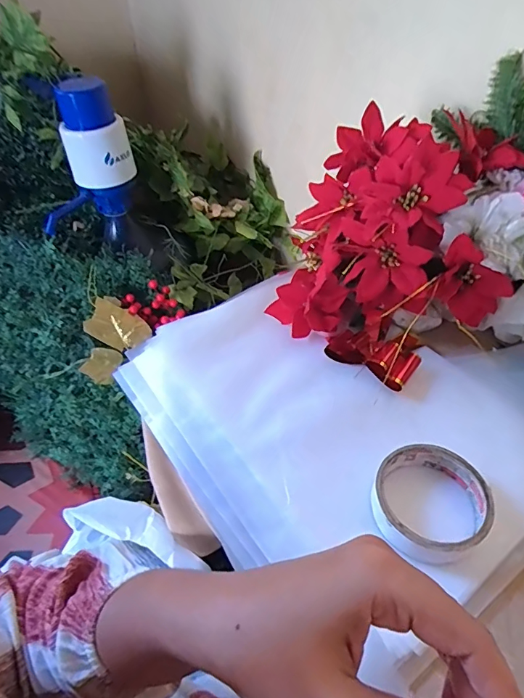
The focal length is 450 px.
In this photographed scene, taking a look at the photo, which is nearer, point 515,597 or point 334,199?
point 515,597

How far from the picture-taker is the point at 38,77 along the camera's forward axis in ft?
2.993

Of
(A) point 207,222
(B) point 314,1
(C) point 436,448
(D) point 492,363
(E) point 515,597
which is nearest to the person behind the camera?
(E) point 515,597

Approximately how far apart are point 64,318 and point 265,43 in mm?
711

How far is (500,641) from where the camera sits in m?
0.301

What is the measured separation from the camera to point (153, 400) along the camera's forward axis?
1.456 ft

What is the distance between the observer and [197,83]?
1193 millimetres

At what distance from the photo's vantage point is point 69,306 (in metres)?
0.849

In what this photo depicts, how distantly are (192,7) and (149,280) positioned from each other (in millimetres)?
728

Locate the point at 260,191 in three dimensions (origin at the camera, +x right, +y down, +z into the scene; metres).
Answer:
(-0.003, -0.411, 1.170)

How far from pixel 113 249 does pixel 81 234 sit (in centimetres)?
13.6

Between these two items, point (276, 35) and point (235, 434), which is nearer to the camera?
point (235, 434)

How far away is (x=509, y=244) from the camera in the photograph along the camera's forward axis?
44.0 centimetres

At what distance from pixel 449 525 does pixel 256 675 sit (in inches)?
9.47

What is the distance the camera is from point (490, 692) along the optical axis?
0.495 feet

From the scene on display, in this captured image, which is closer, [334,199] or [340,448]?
[340,448]

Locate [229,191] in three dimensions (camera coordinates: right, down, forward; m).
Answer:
(-0.088, -0.426, 1.219)

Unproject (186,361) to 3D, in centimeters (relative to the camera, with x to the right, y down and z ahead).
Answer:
(-7.8, 1.3, 46.8)

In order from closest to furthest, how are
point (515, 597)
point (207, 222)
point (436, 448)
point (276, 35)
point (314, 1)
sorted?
point (515, 597)
point (436, 448)
point (314, 1)
point (276, 35)
point (207, 222)

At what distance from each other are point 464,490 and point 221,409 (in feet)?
0.726

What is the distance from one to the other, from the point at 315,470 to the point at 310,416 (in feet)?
0.183

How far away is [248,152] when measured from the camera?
1.174 meters

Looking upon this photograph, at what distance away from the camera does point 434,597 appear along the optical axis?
0.162 m
